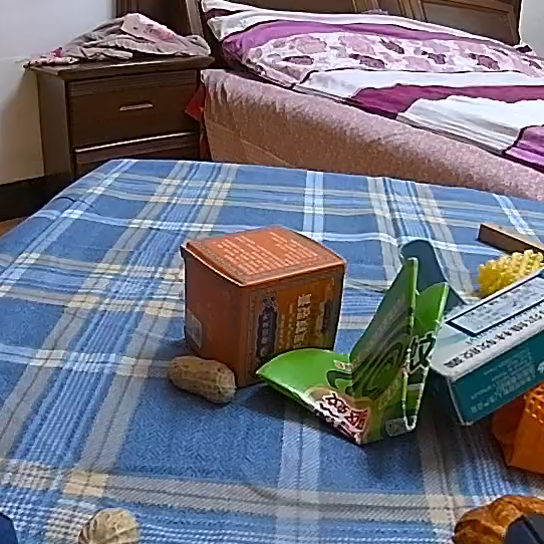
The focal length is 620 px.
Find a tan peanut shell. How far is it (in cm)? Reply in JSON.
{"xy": [107, 538], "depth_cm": 15.9}
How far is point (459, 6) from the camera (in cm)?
239.8
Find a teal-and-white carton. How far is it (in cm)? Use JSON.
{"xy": [541, 327], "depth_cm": 19.6}
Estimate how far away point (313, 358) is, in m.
0.24
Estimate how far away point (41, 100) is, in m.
1.73
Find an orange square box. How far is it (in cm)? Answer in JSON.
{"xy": [263, 307], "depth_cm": 22.3}
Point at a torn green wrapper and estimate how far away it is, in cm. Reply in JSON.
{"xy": [370, 371], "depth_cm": 22.8}
